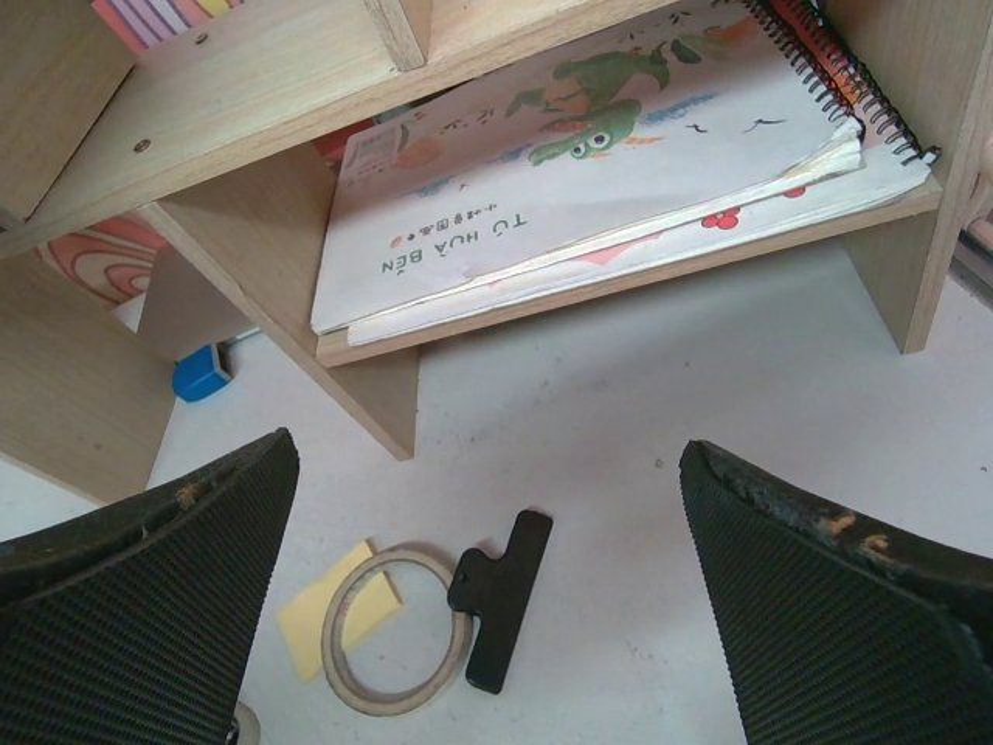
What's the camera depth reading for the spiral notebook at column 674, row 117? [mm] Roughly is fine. Approx. 317 mm
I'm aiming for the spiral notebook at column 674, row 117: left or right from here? Right
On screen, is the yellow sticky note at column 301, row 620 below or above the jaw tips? Below
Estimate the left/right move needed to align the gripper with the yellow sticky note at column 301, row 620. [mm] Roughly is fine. Left by 123 mm
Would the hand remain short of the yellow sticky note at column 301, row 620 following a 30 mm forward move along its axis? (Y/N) Y
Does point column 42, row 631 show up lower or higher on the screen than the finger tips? Lower
